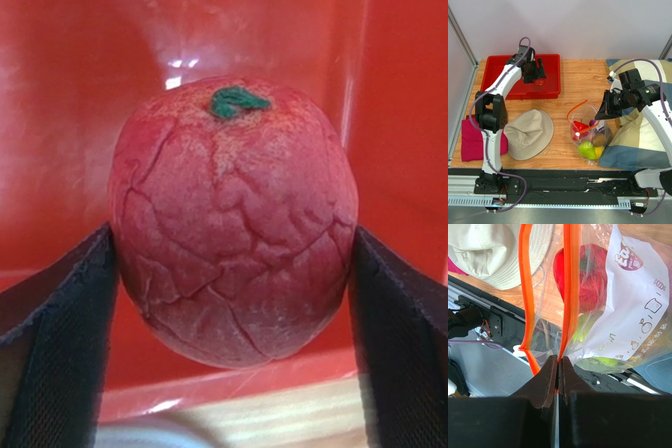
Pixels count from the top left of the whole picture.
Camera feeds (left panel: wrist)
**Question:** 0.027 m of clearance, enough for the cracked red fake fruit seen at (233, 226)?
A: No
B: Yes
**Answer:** A: No

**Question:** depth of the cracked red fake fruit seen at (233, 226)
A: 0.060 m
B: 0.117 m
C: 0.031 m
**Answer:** B: 0.117 m

